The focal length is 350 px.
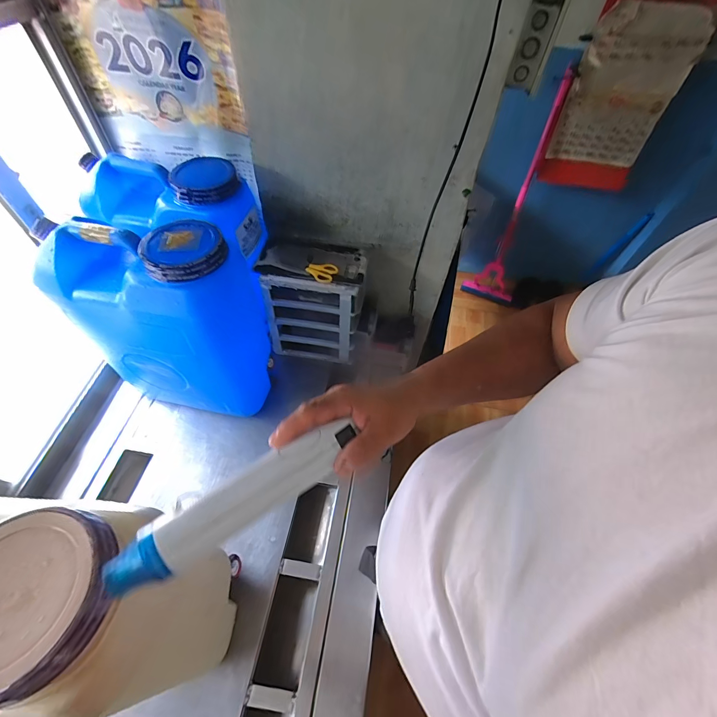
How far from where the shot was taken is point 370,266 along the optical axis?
855 millimetres

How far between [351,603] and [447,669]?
22.86 inches

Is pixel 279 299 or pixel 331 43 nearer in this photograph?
pixel 331 43

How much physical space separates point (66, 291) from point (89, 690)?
0.545 meters

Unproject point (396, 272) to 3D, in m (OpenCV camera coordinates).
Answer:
(0.095, -0.215, 0.865)

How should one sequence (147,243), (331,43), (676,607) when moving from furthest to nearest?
(147,243) > (331,43) > (676,607)

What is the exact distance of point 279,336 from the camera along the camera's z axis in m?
0.894

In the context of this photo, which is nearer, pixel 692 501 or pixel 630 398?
pixel 692 501

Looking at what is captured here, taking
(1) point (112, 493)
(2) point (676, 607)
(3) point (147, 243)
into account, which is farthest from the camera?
(1) point (112, 493)

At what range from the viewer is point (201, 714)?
547mm

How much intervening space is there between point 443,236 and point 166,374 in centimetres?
65.0

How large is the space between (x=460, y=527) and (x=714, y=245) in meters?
0.271

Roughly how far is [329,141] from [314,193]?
0.392 feet

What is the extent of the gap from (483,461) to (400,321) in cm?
66.3

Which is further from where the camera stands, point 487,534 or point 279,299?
point 279,299

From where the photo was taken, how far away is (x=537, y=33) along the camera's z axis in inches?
21.25

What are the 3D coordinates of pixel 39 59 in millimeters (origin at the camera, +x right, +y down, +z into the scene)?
(-589, -552, 641)

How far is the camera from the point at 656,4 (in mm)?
1303

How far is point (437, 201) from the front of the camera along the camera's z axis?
703mm

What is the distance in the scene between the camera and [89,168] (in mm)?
703

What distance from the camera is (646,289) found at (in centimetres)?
25.3

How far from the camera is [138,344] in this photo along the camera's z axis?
2.007 feet

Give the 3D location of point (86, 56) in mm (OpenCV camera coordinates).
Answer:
(-512, -569, 653)
